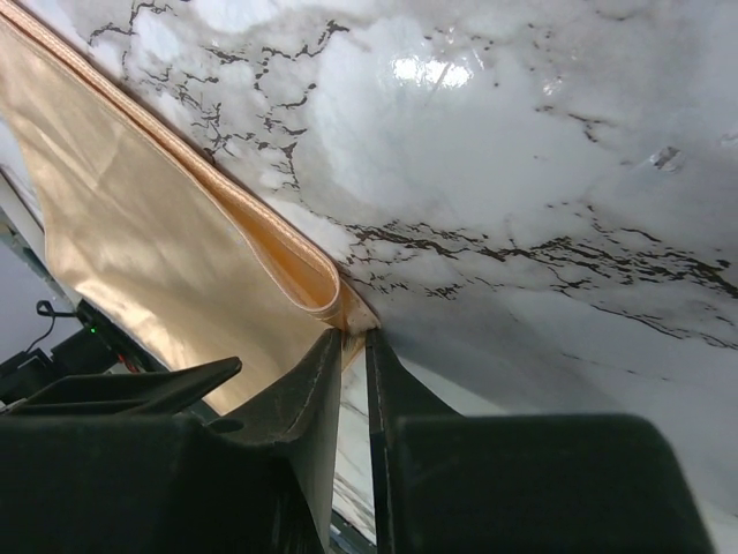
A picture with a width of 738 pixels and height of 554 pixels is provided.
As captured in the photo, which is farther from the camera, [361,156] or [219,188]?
[219,188]

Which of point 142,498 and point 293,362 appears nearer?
point 142,498

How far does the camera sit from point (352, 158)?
108 mm

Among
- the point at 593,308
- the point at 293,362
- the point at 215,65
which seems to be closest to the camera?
the point at 593,308

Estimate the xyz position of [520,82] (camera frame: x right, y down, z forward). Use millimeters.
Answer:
(24, -32, 73)

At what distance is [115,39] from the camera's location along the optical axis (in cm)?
14.5

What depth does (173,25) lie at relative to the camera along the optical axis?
0.398ft

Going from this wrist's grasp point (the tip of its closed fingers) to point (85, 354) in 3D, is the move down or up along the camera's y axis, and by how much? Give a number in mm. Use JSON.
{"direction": "down", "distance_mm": 75}

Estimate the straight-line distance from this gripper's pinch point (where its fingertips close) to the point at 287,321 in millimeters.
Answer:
47

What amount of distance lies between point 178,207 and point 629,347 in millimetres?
172

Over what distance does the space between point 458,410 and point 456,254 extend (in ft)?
0.207

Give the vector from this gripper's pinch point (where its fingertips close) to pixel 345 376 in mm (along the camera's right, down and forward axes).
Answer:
(-5, 21, 38)

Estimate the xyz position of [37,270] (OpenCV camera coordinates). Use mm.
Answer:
(-444, -12, 594)

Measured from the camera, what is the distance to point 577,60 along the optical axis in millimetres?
65

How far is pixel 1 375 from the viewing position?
1.619 ft

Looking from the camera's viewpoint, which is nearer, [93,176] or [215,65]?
[215,65]

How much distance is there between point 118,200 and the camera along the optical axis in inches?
9.05

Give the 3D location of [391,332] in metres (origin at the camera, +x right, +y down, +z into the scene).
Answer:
(0.006, 0.017, 0.143)

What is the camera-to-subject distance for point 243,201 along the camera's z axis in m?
0.149

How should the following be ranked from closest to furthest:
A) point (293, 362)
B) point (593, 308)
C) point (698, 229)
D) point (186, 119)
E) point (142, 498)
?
point (142, 498), point (698, 229), point (593, 308), point (186, 119), point (293, 362)

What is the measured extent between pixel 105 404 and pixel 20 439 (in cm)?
16.5

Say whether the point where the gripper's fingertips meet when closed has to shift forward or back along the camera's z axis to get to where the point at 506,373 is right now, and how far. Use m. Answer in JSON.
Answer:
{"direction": "back", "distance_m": 0.031}

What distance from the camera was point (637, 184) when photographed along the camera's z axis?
0.070 meters

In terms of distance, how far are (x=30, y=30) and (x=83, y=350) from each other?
0.485 m

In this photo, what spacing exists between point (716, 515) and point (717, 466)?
1.8cm

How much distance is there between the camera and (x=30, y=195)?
0.398 m

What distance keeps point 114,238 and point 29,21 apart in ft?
0.413
